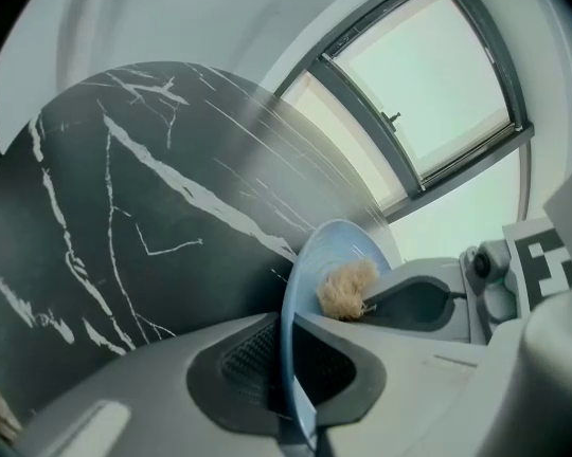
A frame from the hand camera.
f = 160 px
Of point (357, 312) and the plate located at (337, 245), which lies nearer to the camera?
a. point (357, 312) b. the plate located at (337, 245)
a. point (357, 312)
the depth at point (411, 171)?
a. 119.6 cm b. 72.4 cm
b. 72.4 cm
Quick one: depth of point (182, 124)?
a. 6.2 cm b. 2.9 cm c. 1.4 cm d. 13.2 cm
d. 13.2 cm
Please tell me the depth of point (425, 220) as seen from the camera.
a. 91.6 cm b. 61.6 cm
a. 91.6 cm
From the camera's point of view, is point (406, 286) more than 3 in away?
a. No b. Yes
b. Yes
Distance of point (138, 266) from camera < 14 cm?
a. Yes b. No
a. Yes
